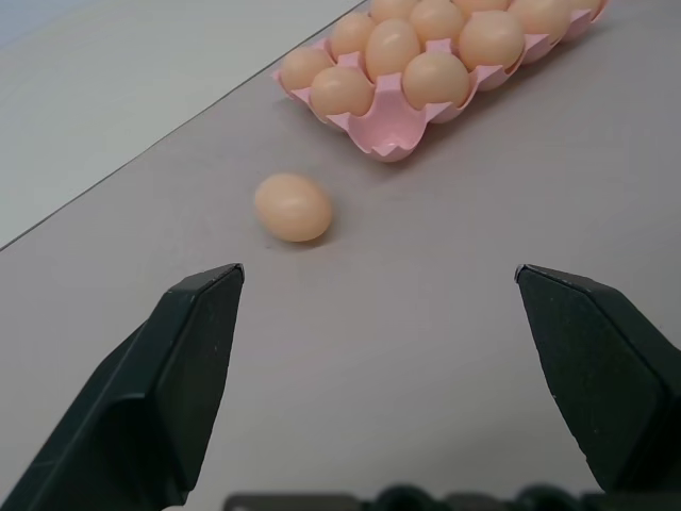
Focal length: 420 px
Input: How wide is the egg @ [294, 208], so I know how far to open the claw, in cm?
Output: roughly 4.6 centimeters
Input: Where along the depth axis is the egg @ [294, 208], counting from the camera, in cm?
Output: roughly 23.6 centimeters
